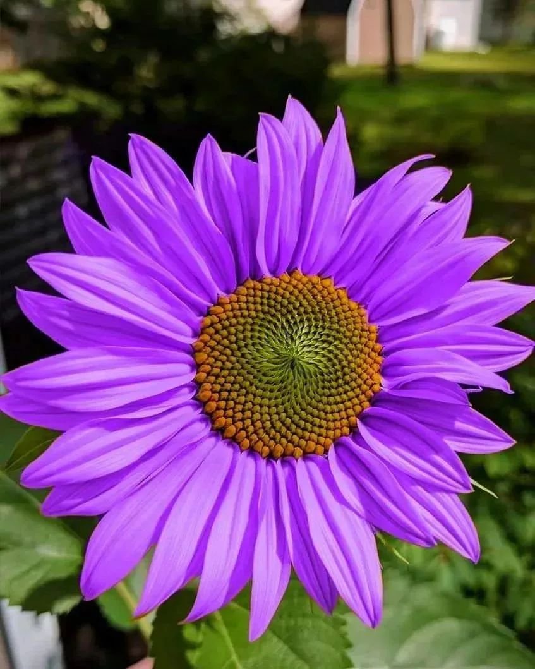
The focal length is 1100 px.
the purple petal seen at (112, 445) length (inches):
2
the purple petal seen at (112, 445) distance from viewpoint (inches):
13
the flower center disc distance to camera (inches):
14
